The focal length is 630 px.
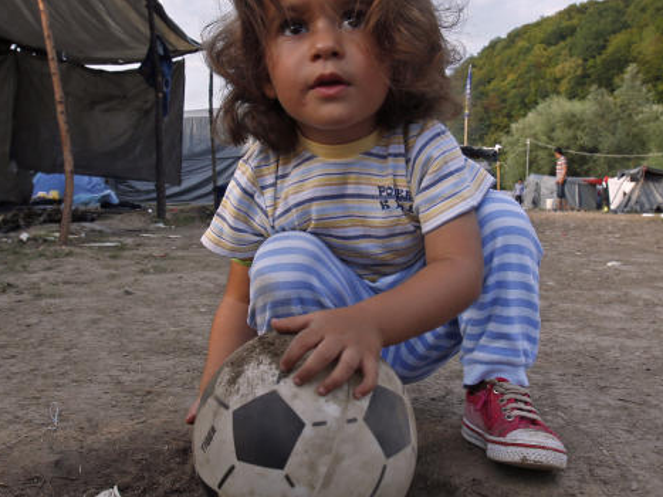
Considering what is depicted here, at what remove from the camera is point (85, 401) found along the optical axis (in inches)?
75.7

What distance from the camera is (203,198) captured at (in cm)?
1341

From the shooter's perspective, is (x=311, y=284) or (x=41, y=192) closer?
(x=311, y=284)

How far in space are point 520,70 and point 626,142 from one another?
77.6 feet

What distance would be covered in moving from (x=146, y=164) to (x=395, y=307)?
9.12 m

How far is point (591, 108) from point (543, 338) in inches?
1555

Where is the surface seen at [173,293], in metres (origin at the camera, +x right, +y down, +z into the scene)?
(-0.96, 0.27, 3.83)

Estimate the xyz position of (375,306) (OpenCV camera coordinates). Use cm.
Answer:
(8, 11, 121)

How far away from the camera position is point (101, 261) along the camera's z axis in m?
5.01

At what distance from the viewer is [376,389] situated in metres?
1.19

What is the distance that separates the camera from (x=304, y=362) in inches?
44.6

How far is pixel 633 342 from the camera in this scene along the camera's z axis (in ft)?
9.17

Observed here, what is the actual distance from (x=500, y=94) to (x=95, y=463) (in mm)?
60240

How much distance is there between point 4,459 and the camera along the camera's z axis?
151 centimetres

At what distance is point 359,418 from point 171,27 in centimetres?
872

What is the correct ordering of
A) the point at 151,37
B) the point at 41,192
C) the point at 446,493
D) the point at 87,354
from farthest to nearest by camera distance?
the point at 41,192
the point at 151,37
the point at 87,354
the point at 446,493

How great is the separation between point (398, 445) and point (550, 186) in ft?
86.2

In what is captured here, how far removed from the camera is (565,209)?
958 inches

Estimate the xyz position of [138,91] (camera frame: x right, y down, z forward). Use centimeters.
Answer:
(-291, -237, 944)

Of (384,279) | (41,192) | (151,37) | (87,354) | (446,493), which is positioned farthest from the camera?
(41,192)

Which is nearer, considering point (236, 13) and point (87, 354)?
point (236, 13)

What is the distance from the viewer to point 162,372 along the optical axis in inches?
87.5
